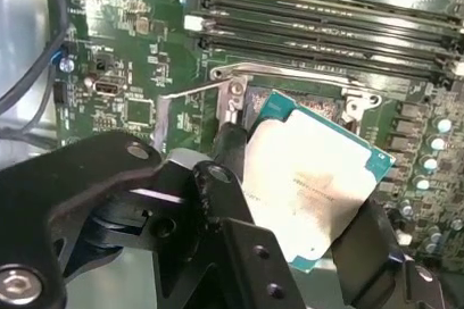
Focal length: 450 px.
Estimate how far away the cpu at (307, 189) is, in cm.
14.8
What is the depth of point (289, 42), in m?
0.254
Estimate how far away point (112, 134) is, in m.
0.105
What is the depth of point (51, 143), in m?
0.301
